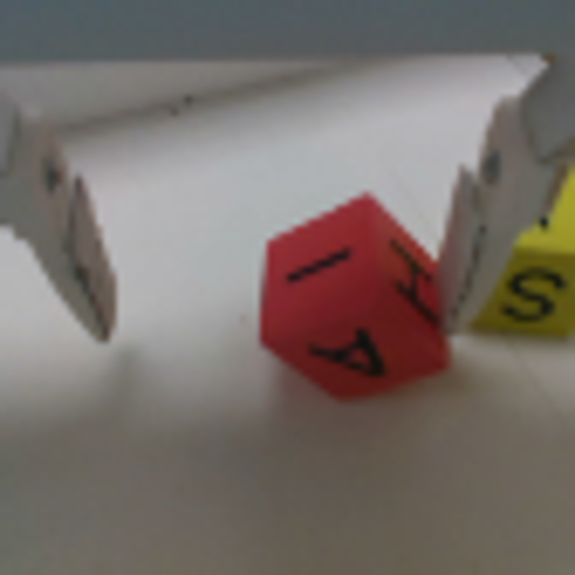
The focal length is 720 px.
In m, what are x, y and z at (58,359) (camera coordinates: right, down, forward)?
(-0.066, 0.020, 0.201)

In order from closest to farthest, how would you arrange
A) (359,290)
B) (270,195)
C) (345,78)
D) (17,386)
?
(359,290)
(17,386)
(270,195)
(345,78)

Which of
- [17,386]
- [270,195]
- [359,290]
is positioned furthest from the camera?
[270,195]

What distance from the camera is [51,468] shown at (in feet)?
0.598

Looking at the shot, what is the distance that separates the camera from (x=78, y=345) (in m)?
0.204

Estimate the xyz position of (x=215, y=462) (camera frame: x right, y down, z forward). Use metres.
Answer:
(-0.020, 0.044, 0.184)

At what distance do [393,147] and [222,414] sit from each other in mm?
116

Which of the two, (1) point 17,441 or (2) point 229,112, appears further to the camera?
(2) point 229,112

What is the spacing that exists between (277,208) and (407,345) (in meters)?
0.078

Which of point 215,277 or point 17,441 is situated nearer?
point 17,441

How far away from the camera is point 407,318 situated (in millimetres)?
172

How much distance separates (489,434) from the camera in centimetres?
18.9

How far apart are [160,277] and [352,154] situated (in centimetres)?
8.1

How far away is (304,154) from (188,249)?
0.056m

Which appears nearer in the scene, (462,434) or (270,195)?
(462,434)

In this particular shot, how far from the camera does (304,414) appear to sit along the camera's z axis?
192 mm

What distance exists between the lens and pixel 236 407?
19.4 centimetres

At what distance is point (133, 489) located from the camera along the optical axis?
0.179m

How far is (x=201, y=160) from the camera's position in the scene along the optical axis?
9.82 inches

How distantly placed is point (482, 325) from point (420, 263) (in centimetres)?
3.2

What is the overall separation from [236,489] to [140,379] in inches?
1.64

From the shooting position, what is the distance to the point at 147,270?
221 mm

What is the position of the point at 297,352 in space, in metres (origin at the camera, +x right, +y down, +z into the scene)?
(0.001, 0.017, 0.185)
